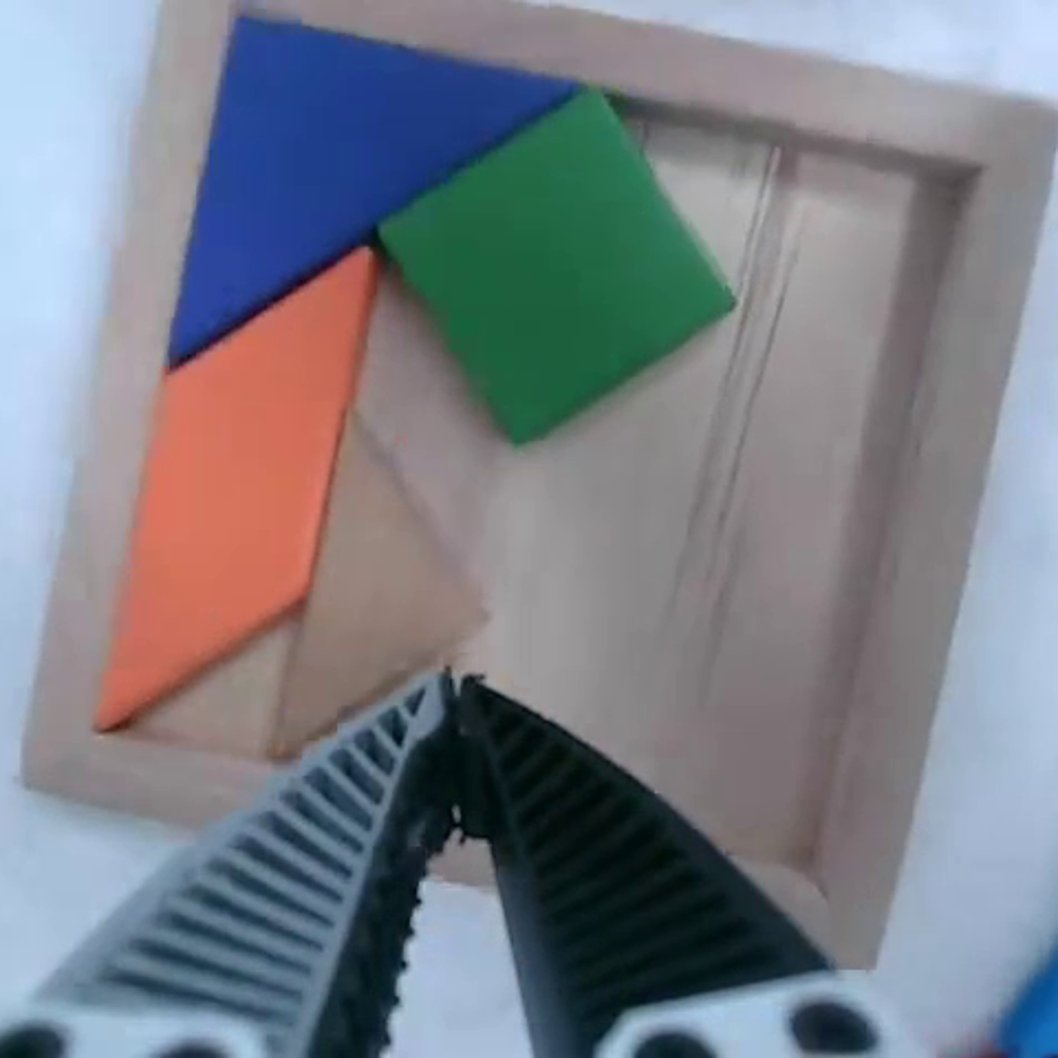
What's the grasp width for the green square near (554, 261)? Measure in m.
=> Looks like 0.040 m.
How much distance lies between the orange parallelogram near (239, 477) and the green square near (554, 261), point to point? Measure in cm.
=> Roughly 5.8 cm in a straight line.
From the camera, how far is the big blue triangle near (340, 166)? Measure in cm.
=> The big blue triangle near (340, 166) sits about 15.3 cm away.
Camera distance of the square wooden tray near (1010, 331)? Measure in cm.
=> Depth: 14.7 cm.
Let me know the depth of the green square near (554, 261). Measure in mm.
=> The green square near (554, 261) sits about 150 mm away.
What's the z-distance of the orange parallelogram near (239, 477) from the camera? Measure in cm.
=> Somewhere near 15.4 cm.
